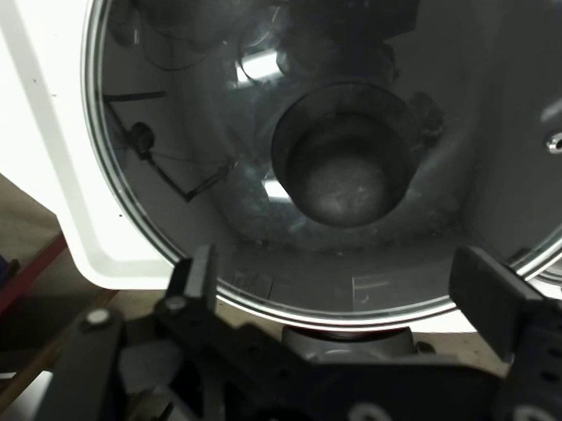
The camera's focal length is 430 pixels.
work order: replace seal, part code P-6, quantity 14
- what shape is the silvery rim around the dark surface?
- the rim is round, like a circle.
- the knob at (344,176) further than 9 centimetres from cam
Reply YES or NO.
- YES.
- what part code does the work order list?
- the part code listed is P-6.
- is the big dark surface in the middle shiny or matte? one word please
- shiny
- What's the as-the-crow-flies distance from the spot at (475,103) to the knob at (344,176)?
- Around 18.8 centimetres.
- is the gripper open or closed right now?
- the gripper is open.
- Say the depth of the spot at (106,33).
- Around 20.0 centimetres.
